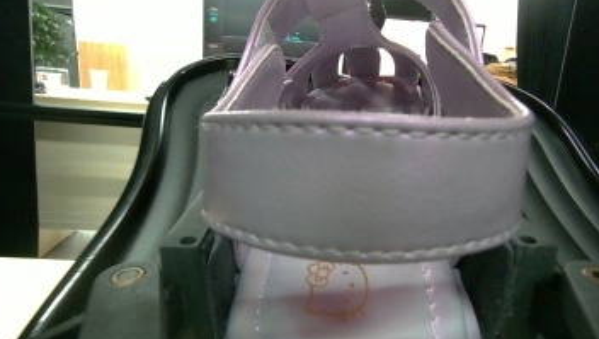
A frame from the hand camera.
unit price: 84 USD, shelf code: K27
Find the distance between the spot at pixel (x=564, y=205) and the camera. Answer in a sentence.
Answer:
Along the camera's viewing axis, the spot at pixel (x=564, y=205) is 20.7 cm out.
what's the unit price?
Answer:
The unit price is 84 USD.
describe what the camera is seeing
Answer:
A light purple strappy sandal with a cartoon cat face on its insole sits close up between dark gripper parts, with a bright room behind it.
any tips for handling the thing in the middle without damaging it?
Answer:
Hold it gently by the sole and avoid pulling on the straps or stitching.
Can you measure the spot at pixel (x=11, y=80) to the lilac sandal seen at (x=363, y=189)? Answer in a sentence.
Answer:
The lilac sandal seen at (x=363, y=189) lies at a distance from the spot at pixel (x=11, y=80) of about 125.5 cm.
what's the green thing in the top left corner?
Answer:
It looks like a leafy plant in the background.
